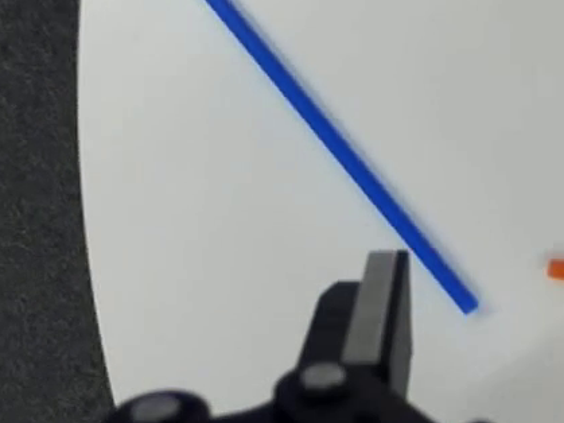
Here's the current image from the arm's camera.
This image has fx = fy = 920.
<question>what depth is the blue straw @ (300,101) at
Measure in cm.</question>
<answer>Roughly 42.2 centimetres.</answer>
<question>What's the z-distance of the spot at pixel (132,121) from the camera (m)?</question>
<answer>It's roughly 0.478 metres from the lens.</answer>
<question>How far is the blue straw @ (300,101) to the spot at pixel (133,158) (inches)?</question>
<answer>About 4.1 inches apart.</answer>
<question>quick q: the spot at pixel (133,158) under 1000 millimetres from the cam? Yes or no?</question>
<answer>Yes.</answer>
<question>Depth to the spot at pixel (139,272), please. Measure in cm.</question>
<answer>50.0 centimetres.</answer>
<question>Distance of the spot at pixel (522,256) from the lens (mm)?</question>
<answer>I'd estimate 381 millimetres.</answer>
